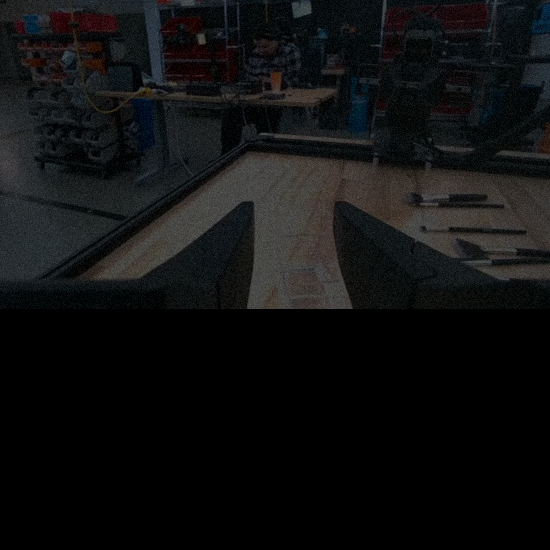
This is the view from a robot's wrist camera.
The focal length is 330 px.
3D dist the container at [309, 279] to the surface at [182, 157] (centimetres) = 311
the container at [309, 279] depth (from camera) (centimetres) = 37
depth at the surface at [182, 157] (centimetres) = 331
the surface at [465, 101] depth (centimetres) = 371
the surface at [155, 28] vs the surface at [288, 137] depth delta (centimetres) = 415
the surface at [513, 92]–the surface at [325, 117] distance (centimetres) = 242
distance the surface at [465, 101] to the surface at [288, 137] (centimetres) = 355
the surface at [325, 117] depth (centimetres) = 231
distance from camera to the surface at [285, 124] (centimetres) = 257
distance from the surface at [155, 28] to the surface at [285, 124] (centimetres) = 361
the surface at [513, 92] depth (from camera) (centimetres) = 342
